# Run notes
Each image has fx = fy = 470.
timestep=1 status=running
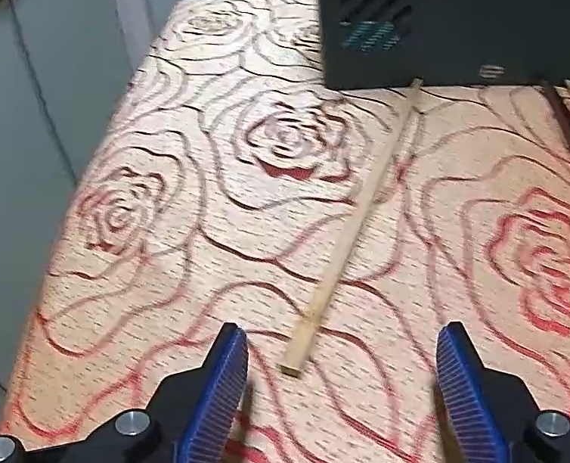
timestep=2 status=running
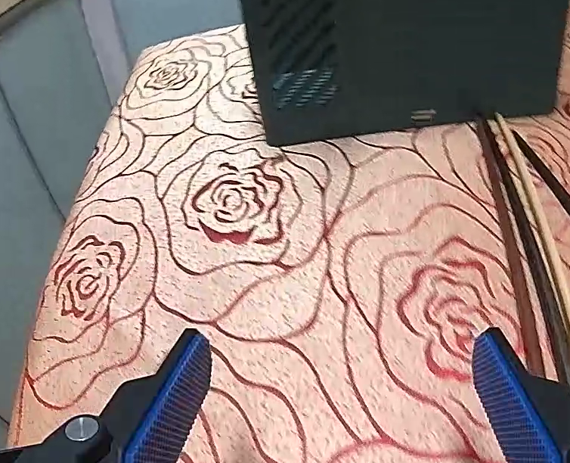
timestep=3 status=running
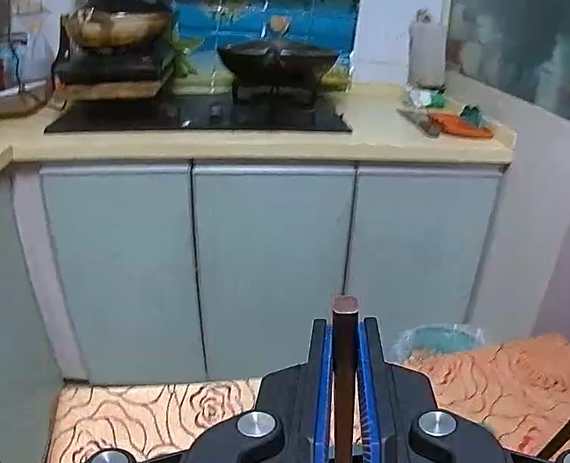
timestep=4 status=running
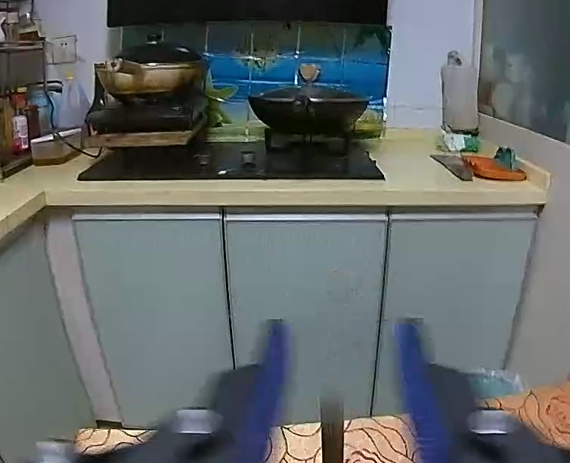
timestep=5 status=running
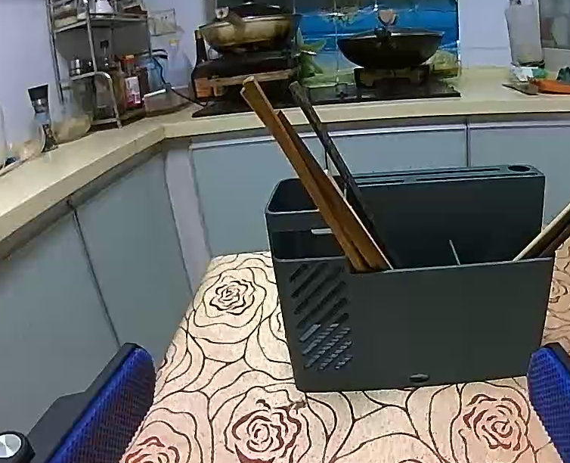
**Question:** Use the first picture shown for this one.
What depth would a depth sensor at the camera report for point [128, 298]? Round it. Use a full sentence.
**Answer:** The distance from the camera to point [128, 298] is 17 centimetres.

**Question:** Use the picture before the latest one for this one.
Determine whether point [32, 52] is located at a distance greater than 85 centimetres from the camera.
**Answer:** yes

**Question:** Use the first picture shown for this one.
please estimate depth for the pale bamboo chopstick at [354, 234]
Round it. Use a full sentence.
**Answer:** The pale bamboo chopstick at [354, 234] has a depth from the camera of 18 centimetres.

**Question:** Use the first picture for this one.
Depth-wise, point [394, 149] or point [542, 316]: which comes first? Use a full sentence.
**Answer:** Between point [394, 149] and point [542, 316], the one closer to the camera is point [542, 316].

